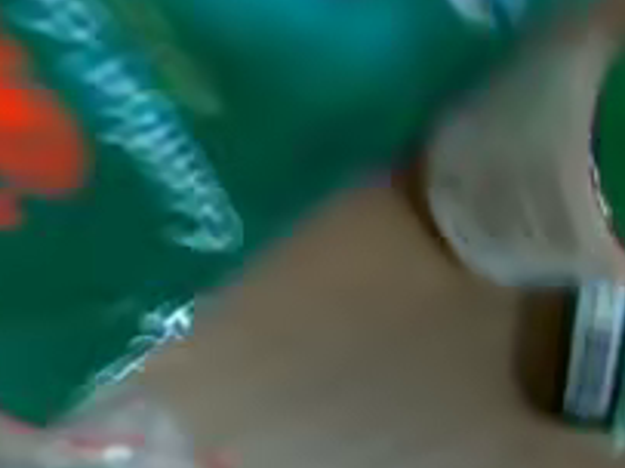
Prompt: Is distance camera to pixel x=220, y=244 smaller than 44 centimeters?
Options: Yes | No
Response: Yes

Prompt: Depth to pixel x=53, y=127, please.
Options: 31.6 centimeters | 20.3 centimeters | 49.2 centimeters | 76.7 centimeters
Response: 20.3 centimeters

Prompt: I need the actual distance from pixel x=220, y=244 to pixel x=13, y=115, not the on-screen one.
Options: 5.2 centimeters | 7.6 centimeters
Response: 5.2 centimeters

Prompt: What's the z-distance of pixel x=130, y=327 from the camera?
Options: 11.2 centimeters | 20.7 centimeters
Response: 20.7 centimeters

Prompt: ok so pixel x=13, y=115 and pixel x=250, y=343, which one is further away from the camera in this shot
Options: pixel x=13, y=115 | pixel x=250, y=343
Response: pixel x=250, y=343

Prompt: What distance separates pixel x=432, y=93 from the camera?
Options: 48.2 centimeters | 166.3 centimeters | 89.5 centimeters | 25.9 centimeters
Response: 25.9 centimeters

Prompt: what depth is pixel x=309, y=466 at
Options: 43.3 centimeters | 16.0 centimeters | 26.4 centimeters
Response: 26.4 centimeters

